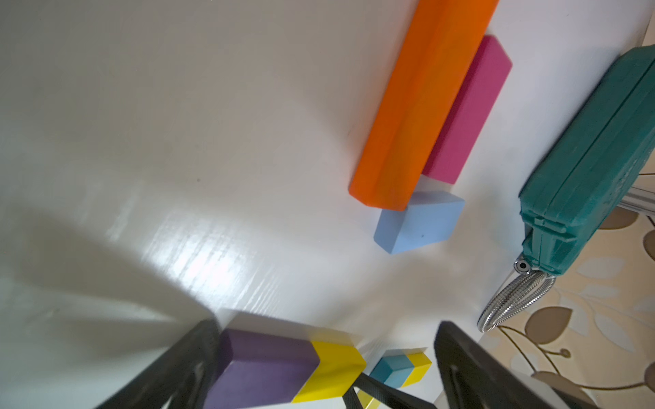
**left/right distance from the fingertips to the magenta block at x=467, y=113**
6.7 cm to the right, more or less.

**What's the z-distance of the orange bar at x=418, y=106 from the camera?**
8.8 cm from the camera.

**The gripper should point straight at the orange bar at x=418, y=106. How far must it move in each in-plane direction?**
3.5 cm to the right and 8.0 cm up.

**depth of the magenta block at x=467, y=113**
I'd estimate 10.8 cm.

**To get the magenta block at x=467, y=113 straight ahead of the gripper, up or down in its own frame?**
You'd move up.

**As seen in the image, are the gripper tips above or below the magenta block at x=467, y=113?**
In the image, the gripper tips are below the magenta block at x=467, y=113.

